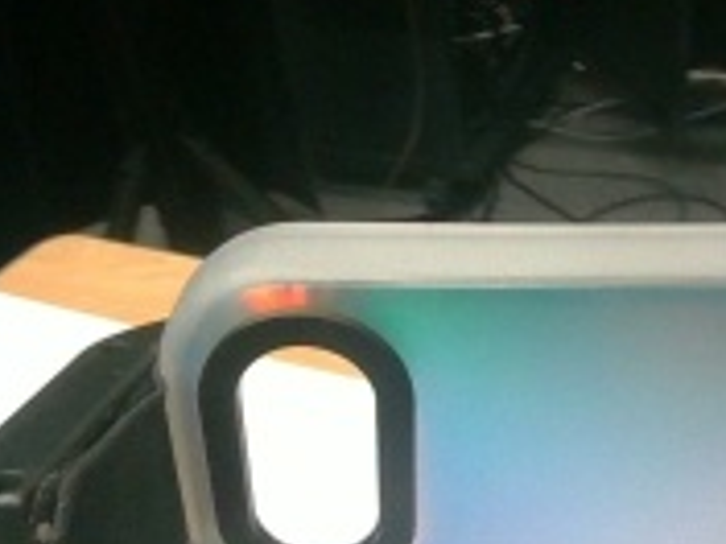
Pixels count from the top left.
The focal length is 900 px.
How far is the spot at (278, 2) from me, looking through this camera?
About 149 centimetres
Estimate depth: the spot at (253, 14).
About 150 centimetres
Say how far the spot at (678, 171) is from the spot at (278, 2).
About 88 centimetres
Between the spot at (290, 500) and the spot at (678, 171), which is at greater depth?
The spot at (678, 171)
Does the spot at (303, 158) lie farther from the camera than the spot at (451, 307)? Yes or no?
Yes
